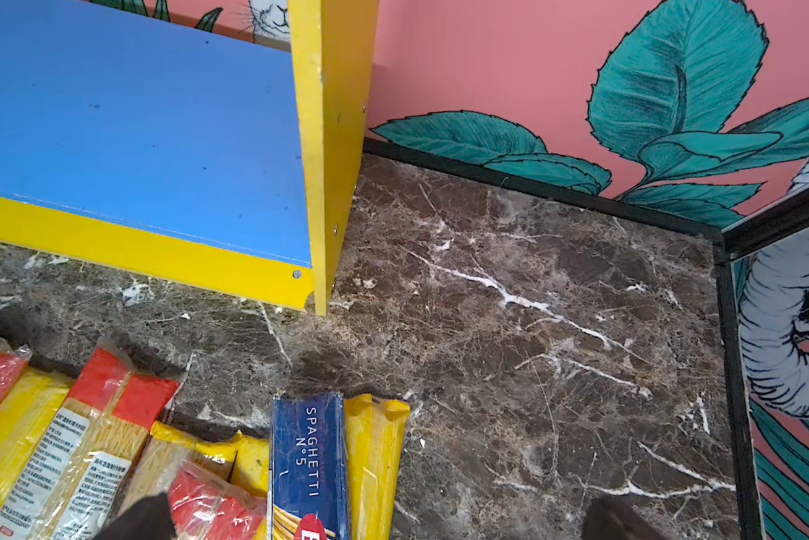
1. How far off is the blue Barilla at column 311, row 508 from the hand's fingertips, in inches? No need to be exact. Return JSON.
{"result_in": 12}
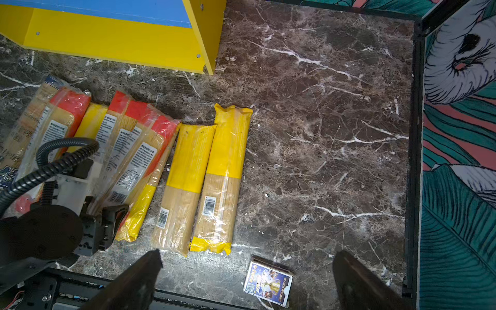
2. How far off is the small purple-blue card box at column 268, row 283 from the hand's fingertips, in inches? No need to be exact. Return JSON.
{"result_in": 13}
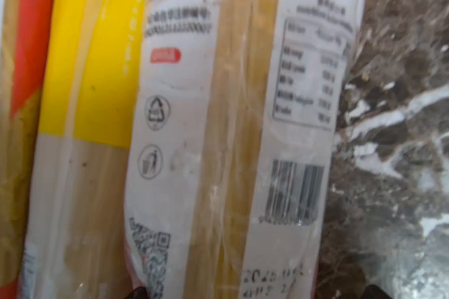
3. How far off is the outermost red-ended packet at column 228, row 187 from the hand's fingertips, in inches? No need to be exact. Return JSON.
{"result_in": 2}
